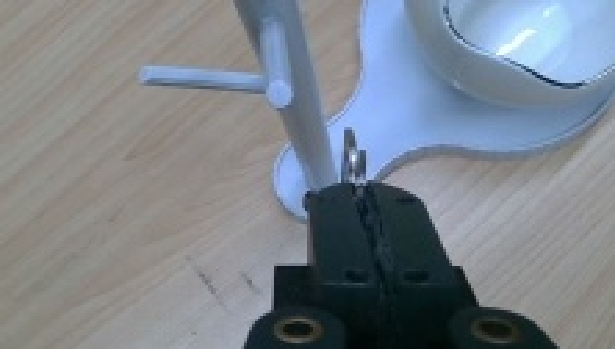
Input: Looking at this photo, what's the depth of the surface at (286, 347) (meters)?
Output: 0.069 m
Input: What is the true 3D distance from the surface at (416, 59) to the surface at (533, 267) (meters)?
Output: 0.143 m
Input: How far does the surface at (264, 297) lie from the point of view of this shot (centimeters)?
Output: 35.5 cm
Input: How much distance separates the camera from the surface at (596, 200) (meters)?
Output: 0.353 m
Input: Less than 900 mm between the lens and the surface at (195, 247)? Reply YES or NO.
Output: YES
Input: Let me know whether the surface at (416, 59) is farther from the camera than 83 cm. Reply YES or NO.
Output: NO
